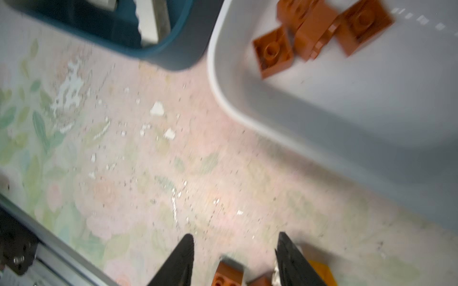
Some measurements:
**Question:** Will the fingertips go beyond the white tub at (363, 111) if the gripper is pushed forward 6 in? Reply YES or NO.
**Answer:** YES

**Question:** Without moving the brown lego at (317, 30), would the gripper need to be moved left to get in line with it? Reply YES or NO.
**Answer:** NO

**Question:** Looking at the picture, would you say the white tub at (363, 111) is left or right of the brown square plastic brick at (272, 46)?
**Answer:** right

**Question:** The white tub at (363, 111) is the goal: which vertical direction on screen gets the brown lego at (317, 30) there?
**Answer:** down

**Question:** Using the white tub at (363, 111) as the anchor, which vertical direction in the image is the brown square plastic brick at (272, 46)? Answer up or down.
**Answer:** up

